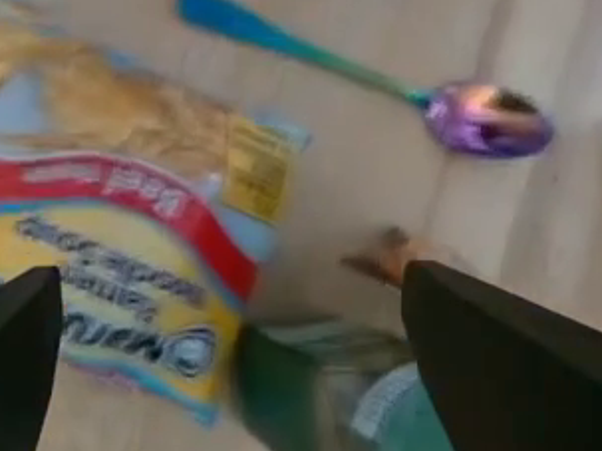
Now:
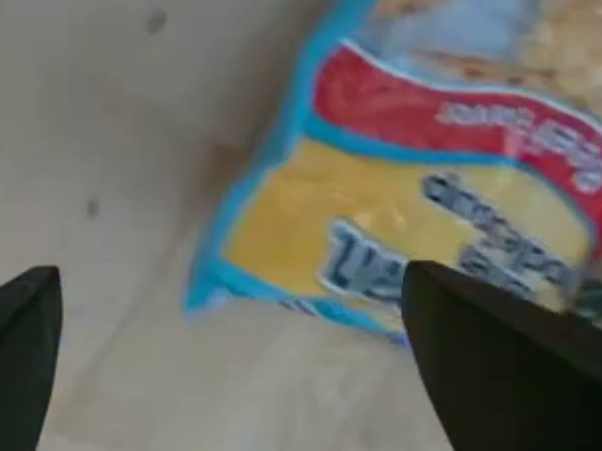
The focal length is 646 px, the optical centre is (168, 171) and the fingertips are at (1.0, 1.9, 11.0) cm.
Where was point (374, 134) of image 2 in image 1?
out of view
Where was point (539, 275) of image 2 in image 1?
[152, 284]
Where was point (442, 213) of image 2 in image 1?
[33, 242]
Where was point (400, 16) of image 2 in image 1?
out of view
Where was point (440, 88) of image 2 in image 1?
[16, 159]
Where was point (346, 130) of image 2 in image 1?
out of view
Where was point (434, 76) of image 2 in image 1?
[10, 152]
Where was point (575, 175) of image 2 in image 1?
[156, 205]
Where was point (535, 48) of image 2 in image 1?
[67, 120]
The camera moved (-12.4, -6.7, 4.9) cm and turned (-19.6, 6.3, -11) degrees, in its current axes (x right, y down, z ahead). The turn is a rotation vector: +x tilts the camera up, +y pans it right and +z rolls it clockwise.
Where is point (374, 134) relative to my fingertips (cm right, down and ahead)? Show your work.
In image 1: out of view, so can't triangulate
Estimated depth ≈ 13.4 cm
Right of the camera = (x - centre x) * depth / focal length = (374 - 168) * 13.4 / 646 = 4.3 cm
Down from the camera = (y - centre y) * depth / focal length = (134 - 171) * 13.4 / 646 = -0.8 cm
Offset = (right, down, depth) - fingertips = (4.3, -0.8, 13.4) - (1.0, 1.9, 11.0) = (3.3, -2.7, 2.4) cm
Between the fingers? no
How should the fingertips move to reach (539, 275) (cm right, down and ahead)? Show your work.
In image 1: (152, 284)
Lens distortion: small
With the camera's turn undone = (152, 284) rotated by (19.6, -6.3, 11) degrees = (80, 50)
Disparity in x = 80 - 539 = -459 px
Pixels from centre = 80 - 168 = -88 px
Depth = (focal length * move right - pixels from centre * move ahead) / disparity = (646 * (-12.4) - (-88) * 4.9) / (-459) = (-8010.4 - (-431.2)) / (-459) = -7579.2 / (-459) = 16.5 cm
Right of the camera = (x - centre x) * depth / focal length = (539 - 168) * 16.5 / 646 = 9.5 cm
Down from the camera = (y - centre y) * depth / focal length = (275 - 171) * 16.5 / 646 = 2.7 cm
Offset = (right, down, depth) - fingertips = (9.5, 2.7, 16.5) - (1.0, 1.9, 11.0) = (8.5, 0.8, 5.5) cm
Between the fingers? no
